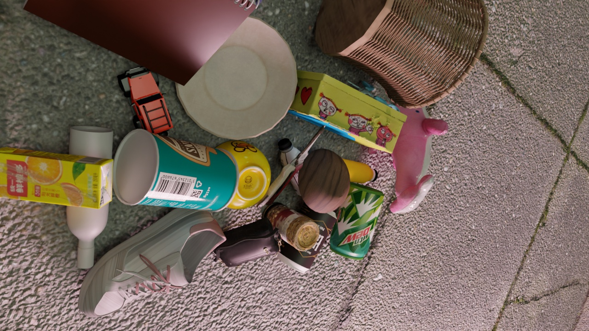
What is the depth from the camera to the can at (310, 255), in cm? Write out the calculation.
Opposite edges: (332, 211), (304, 272)
Actual span across the view ≈ 13.0 cm
Apparent span = √((332 - 304)² + (272 - 211)²) = 67 px
Focal length ≈ 420 px
Distance from the camera = focal length · actual span / apparent span = 420 · 13.0 / 67 = 81.5 cm
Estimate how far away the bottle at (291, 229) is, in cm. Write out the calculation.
Opposite edges: (265, 208), (316, 242)
Actual span across the view ≈ 11.0 cm
Apparent span = √((316 - 265)² + (242 - 208)²) = 61 px
Distance from the camera = focal length · actual span / apparent span = 420 · 11.0 / 61 = 75.7 cm
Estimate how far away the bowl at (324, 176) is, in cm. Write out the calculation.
Opposite edges: (324, 148), (324, 213)
Actual span across the view ≈ 11.8 cm
Apparent span = 213 - 148 = 65 px
Distance from the camera = focal length · actual span / apparent span = 420 · 11.8 / 65 = 76.2 cm
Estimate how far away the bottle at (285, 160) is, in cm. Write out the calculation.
Opposite edges: (288, 138), (296, 193)
Actual span across the view ≈ 10.2 cm
Apparent span = √((296 - 288)² + (193 - 138)²) = 56 px
Distance from the camera = focal length · actual span / apparent span = 420 · 10.2 / 56 = 76.5 cm
